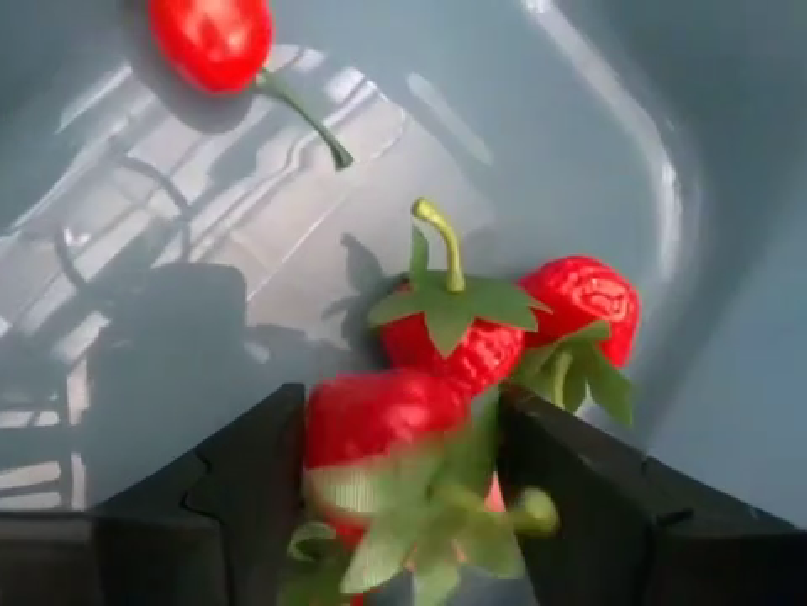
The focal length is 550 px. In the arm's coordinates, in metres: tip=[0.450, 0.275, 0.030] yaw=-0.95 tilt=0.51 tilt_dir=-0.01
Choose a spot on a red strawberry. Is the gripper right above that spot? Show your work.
Red strawberry: at (384, 441)
Spot straight below the gripper: (391, 403)
Gap right in the image ≈ -0.009 m
Gap up in the image ≈ -0.004 m
Image right, in the arm's axes = (cos(yaw), sin(yaw)) = (cos(-0.95), sin(-0.95)) = (0.582, -0.813)
Image up, in the arm's axes = (-sin(yaw), cos(yaw)) = (0.813, 0.582)
Move = gap right * image right + gap up * image up = -0.009 * (0.582, -0.813) + (-0.004) * (0.813, 0.582) = (-0.008, 0.005) m
Target = tip + move = (0.450, 0.275) + (-0.008, 0.005) = (0.442, 0.280) m
Distance to move = sqrt((-0.008)^2 + 0.005^2) = 0.009 m
Lined up (within 0.02 m)? 0.009 < 0.02, so yes
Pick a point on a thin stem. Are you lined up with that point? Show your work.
Thin stem: at (308, 116)
Spot straight below the gripper: (391, 403)
Gap right in the image ≈ -0.012 m
Gap up in the image ≈ 0.065 m
Image right, in the arm's axes = (cos(yaw), sin(yaw)) = (cos(-0.95), sin(-0.95)) = (0.582, -0.813)
Image up, in the arm's axes = (-sin(yaw), cos(yaw)) = (0.813, 0.582)
Move = gap right * image right + gap up * image up = -0.012 * (0.582, -0.813) + 0.065 * (0.813, 0.582) = (0.046, 0.048) m
Target = tip + move = (0.450, 0.275) + (0.046, 0.048) = (0.496, 0.323) m
Distance to move = sqrt(0.046^2 + 0.048^2) = 0.066 m
Lined up (within 0.02 m)? 0.066 >= 0.02, so no
